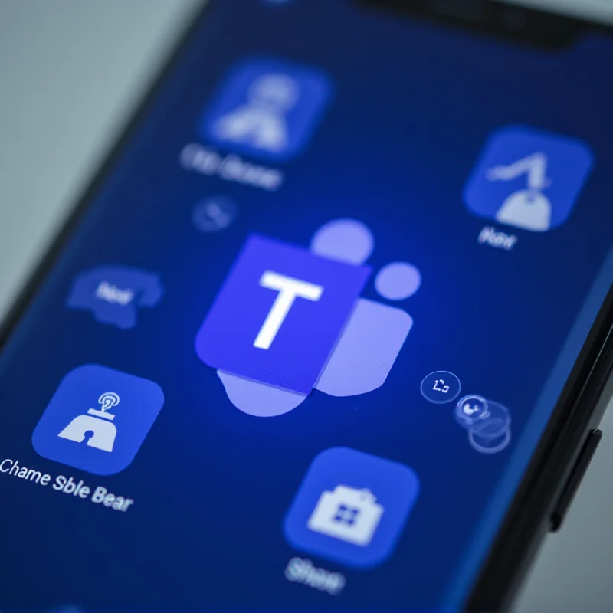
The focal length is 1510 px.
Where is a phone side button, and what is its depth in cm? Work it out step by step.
Location: (575, 480)
Edge pixels: (551, 531), (598, 430)
Apparent span = √((598 - 551)² + (531 - 430)²) = 111 px
Physical span ≈ 1.3 cm
Depth = focal length × physical span / apparent span = 1510 × 1.3 / 111 = 17.7 cm
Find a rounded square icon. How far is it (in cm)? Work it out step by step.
Location: (351, 508)
Edge pixels: (286, 539), (415, 476)
Apparent span = √((415 - 286)² + (539 - 476)²) = 144 px
Physical span ≈ 1.7 cm
Depth = focal length × physical span / apparent span = 1510 × 1.7 / 144 = 17.8 cm
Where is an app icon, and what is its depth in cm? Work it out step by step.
Location: (306, 320)
Edge pixels: (209, 365), (414, 268)
Apparent span = √((414 - 209)² + (365 - 268)²) = 227 px
Physical span ≈ 2.9 cm
Depth = focal length × physical span / apparent span = 1510 × 2.9 / 227 = 19.3 cm
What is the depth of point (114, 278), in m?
0.20
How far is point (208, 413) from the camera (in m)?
0.19
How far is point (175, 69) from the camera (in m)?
0.22
